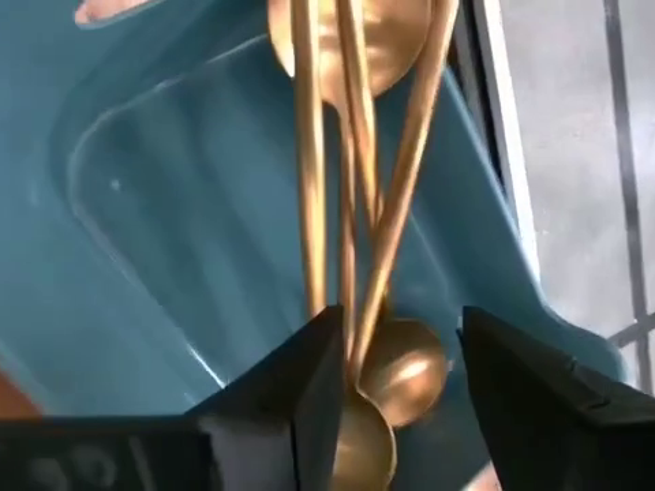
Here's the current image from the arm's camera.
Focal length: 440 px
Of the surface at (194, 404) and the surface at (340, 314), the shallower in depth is the surface at (340, 314).
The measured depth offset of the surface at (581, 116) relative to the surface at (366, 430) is 43.2 inches.
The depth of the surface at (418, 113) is 4.7 inches.
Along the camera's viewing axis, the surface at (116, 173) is 6.2 inches out.
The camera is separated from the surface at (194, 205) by 6.5 inches.
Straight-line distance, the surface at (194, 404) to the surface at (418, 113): 5.2 inches.
